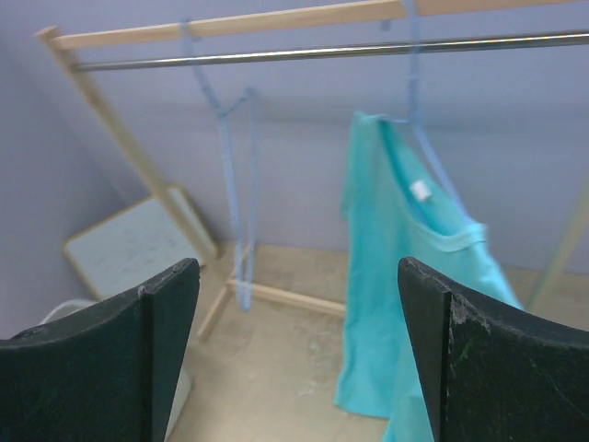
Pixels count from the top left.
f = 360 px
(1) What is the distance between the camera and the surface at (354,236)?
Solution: 63.1 centimetres
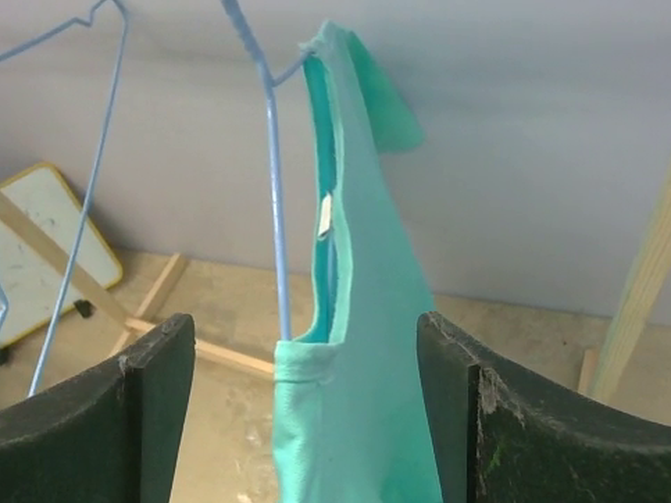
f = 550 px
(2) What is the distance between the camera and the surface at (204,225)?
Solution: 79.1 centimetres
